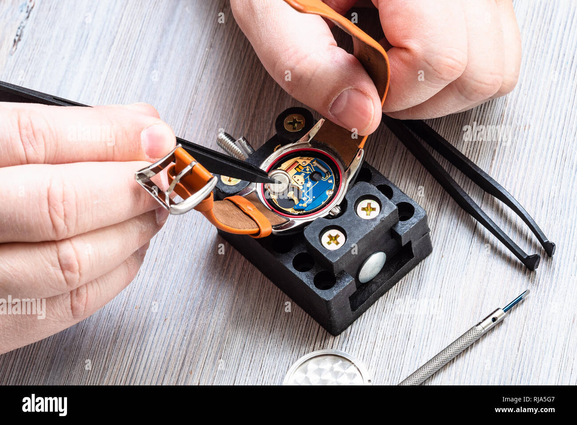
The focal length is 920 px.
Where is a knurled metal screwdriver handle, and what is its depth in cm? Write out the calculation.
Position in the image: (454, 348)
Edge pixels: (400, 384), (503, 311)
Size in the image = √((503 - 400)² + (384 - 311)²) = 126 px
Physical size ≈ 4.5 cm
Distance from the camera = focal length · physical size / size in the image = 920 · 4.5 / 126 = 32.9 cm
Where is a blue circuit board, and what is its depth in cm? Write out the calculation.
Position in the image: (306, 185)
Edge pixels: (290, 212), (321, 159)
Size in the image = √((321 - 290)² + (212 - 159)²) = 61 px
Physical size ≈ 2.2 cm
Distance from the camera = focal length · physical size / size in the image = 920 · 2.2 / 61 = 33.2 cm
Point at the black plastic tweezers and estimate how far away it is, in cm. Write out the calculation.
Position in the image: (471, 174)
Edge pixels: (384, 114), (551, 255)
Size in the image = √((551 - 384)² + (255 - 114)²) = 219 px
Physical size ≈ 8.3 cm
Distance from the camera = focal length · physical size / size in the image = 920 · 8.3 / 219 = 34.9 cm
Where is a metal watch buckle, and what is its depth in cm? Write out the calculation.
Position in the image: (167, 199)
Edge pixels: (138, 170), (203, 198)
Size in the image = √((203 - 138)² + (198 - 170)²) = 71 px
Physical size ≈ 2.2 cm
Distance from the camera = focal length · physical size / size in the image = 920 · 2.2 / 71 = 28.5 cm
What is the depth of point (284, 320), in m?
0.338
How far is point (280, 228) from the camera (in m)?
0.319
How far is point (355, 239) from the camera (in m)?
0.314
